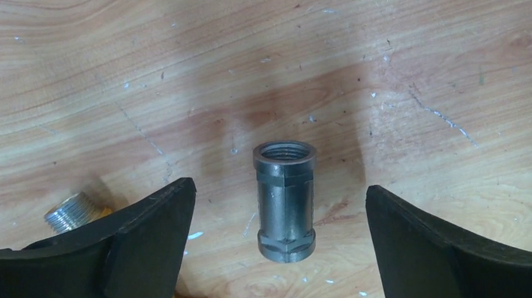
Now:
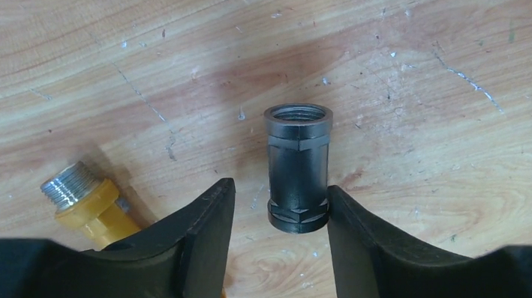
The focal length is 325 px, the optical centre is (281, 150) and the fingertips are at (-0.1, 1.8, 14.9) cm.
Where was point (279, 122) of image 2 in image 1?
[266, 161]
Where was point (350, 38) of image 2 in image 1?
[333, 80]
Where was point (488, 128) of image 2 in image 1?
[464, 161]
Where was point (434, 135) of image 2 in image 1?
[415, 168]
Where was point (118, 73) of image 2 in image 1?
[119, 111]
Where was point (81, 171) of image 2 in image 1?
[83, 201]
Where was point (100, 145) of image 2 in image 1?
[101, 176]
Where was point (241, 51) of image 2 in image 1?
[233, 91]
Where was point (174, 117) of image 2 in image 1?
[171, 150]
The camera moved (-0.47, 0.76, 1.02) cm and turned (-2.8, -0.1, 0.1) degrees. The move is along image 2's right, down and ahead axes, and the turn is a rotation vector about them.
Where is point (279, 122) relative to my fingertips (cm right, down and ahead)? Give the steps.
In image 1: (266, 161)
Lens distortion: small
With the camera's turn undone = (266, 161) rotated by (2.8, 0.1, -0.1) degrees = (267, 145)
Disparity in y = 145 - 122 = 23 px
Pixels from centre = 145 - 150 = -5 px
Depth = (focal length * move down - pixels from centre * move ahead) / disparity = (325 * 0.76 - (-5) * 1.02) / 23 = (247 - (-5.1)) / 23 = 252.1 / 23 = 11.0 cm
Right of the camera = (x - centre x) * depth / focal length = (279 - 281) * 11.0 / 325 = -0.1 cm
Down from the camera = (y - centre y) * depth / focal length = (122 - 150) * 11.0 / 325 = -0.9 cm
Offset = (right, down, depth) - fingertips = (-0.1, -0.9, 11.0) - (-0.1, 1.8, 14.9) = (0.0, -2.7, -3.9) cm
Is that point where the fingertips would close? no
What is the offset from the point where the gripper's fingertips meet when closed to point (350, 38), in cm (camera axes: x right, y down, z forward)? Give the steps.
In image 1: (333, 80)
Lens distortion: small
With the camera's turn undone = (333, 80) rotated by (2.8, 0.1, -0.1) degrees = (334, 63)
Disparity in y = 63 - 38 = 25 px
Pixels from centre = 63 - 150 = -87 px
Depth = (focal length * move down - pixels from centre * move ahead) / disparity = (325 * 0.76 - (-87) * 1.02) / 25 = (247 - (-88.74)) / 25 = 335.74 / 25 = 13.4 cm
Right of the camera = (x - centre x) * depth / focal length = (350 - 281) * 13.4 / 325 = 2.8 cm
Down from the camera = (y - centre y) * depth / focal length = (38 - 150) * 13.4 / 325 = -4.6 cm
Offset = (right, down, depth) - fingertips = (2.8, -4.6, 13.4) - (-0.1, 1.8, 14.9) = (2.9, -6.4, -1.5) cm
Is that point where the fingertips would close? no
